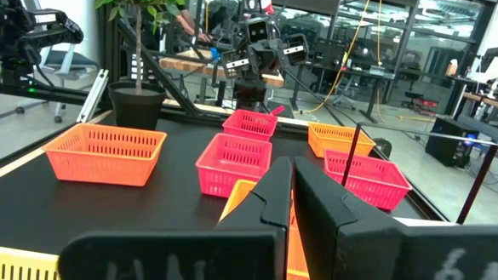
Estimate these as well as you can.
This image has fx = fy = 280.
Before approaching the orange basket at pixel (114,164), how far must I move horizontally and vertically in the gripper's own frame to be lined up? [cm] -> Go 24.8 centimetres to the left and 14.2 centimetres down.
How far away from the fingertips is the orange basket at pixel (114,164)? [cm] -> My estimate: 39.3 centimetres.
